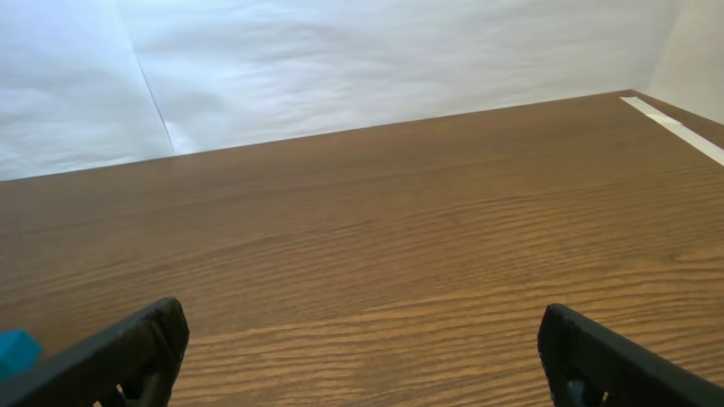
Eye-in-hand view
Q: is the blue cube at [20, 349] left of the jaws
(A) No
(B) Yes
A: (B) Yes
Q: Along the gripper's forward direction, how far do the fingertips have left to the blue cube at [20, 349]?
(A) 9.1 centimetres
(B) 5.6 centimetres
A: (A) 9.1 centimetres
